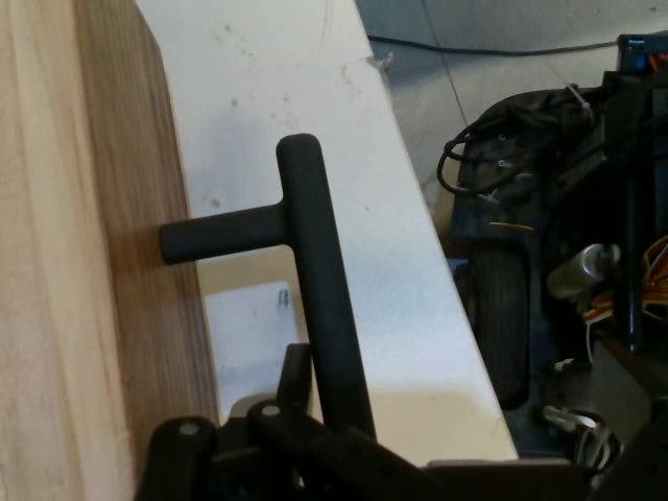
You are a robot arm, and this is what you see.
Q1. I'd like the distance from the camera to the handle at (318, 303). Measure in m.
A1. 0.182 m

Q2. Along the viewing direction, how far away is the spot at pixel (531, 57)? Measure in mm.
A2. 859 mm

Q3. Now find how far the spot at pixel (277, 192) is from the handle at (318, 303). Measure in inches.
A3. 3.9 in

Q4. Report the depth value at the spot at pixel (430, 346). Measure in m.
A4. 0.255 m

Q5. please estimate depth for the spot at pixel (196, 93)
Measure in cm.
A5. 27.9 cm

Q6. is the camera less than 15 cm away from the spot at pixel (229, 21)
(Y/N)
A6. N

